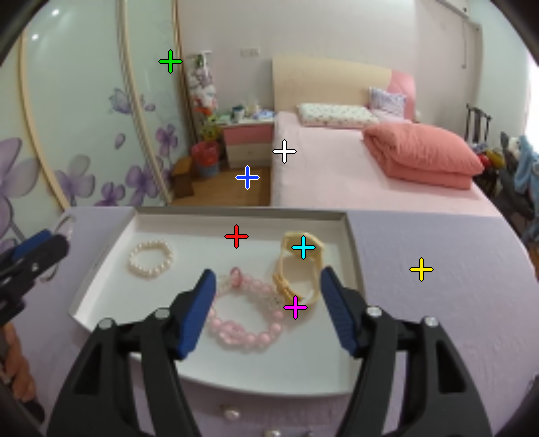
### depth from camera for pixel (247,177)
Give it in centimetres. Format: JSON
{"answer_cm": 181.0}

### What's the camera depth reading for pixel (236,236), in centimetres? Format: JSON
{"answer_cm": 27.4}

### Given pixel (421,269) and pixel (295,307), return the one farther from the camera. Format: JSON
{"answer": "pixel (421,269)"}

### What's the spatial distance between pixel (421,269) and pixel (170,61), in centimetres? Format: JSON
{"answer_cm": 214.8}

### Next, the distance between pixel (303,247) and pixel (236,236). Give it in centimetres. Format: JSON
{"answer_cm": 9.5}

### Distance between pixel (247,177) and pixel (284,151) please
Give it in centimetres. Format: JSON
{"answer_cm": 69.8}

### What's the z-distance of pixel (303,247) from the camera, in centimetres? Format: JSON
{"answer_cm": 22.5}

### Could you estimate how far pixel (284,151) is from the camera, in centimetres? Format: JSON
{"answer_cm": 117.0}

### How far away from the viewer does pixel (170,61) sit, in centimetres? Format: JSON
{"answer_cm": 131.3}

